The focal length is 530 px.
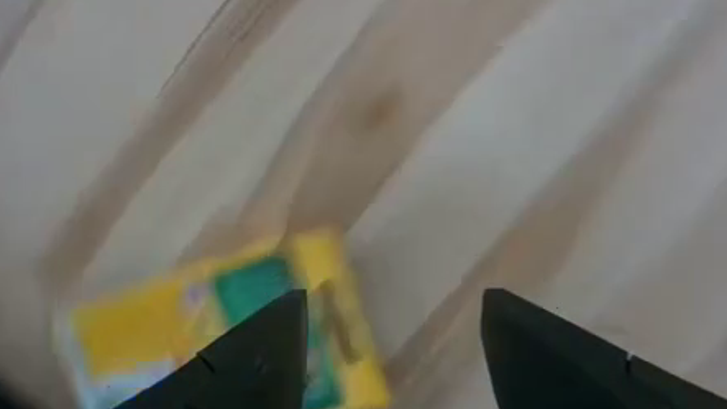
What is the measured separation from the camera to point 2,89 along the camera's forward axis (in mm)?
203

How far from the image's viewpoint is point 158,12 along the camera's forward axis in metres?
0.196

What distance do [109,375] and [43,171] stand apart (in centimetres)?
8.5

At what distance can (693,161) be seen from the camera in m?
0.194

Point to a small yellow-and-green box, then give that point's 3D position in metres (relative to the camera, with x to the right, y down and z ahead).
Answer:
(251, 288), at (-0.042, 0.032, 0.198)

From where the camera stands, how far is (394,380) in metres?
0.210

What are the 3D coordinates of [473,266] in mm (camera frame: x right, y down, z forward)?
(41, 24, 202)

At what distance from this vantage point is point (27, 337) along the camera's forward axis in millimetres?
215

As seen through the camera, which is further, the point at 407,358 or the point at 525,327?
the point at 407,358

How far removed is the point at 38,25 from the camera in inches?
7.83

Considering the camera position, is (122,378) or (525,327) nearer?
(525,327)

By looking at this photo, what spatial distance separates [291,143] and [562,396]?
0.477 ft

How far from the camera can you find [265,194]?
7.99 inches

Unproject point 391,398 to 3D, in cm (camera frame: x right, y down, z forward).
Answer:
(1.1, 7.7, 21.1)

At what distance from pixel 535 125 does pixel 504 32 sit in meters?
0.035

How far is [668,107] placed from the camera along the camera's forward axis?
0.192 meters

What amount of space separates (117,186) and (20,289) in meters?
0.062
